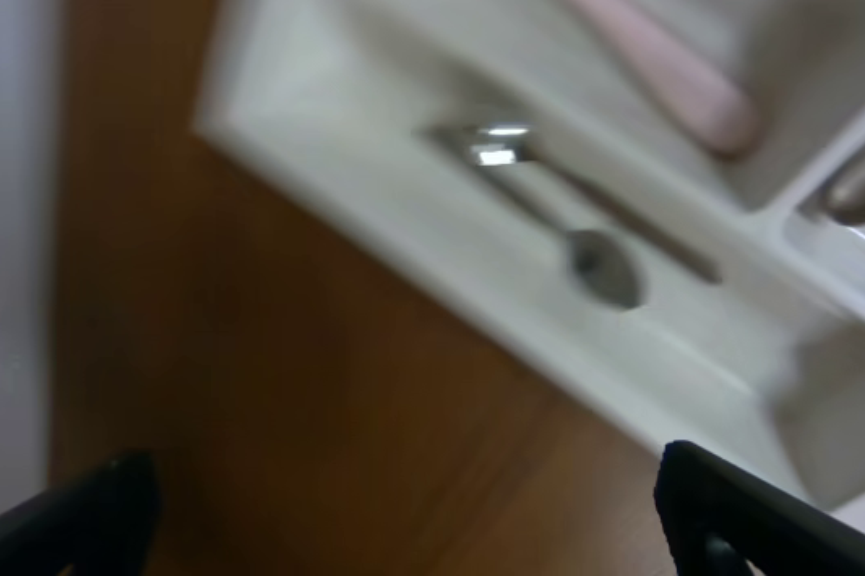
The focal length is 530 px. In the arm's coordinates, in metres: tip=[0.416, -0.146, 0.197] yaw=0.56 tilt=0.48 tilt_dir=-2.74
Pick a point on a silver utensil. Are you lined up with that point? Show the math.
Silver utensil: pixel (602, 268)
Spot straight below the gripper: (596, 222)
Offset right in the picture ≈ 0.006 m
Offset up in the picture ≈ -0.024 m
Picture right, in the arm's axes = (cos(yaw), sin(yaw)) = (cos(0.56), sin(0.56)) = (0.847, 0.531)
Picture up, in the arm's axes = (-sin(yaw), cos(yaw)) = (-0.531, 0.847)
Move = offset right × picture right + offset up × picture up = 0.006 × (0.847, 0.531) + (-0.024) × (-0.531, 0.847) = (0.018, -0.017) m
New position = tip + move = (0.416, -0.146) + (0.018, -0.017) = (0.434, -0.163) m
Distance to move = √(0.018² + (-0.017)²) = 0.025 m
Lined up (within 0.02 m)? 0.025 ≥ 0.02, so no
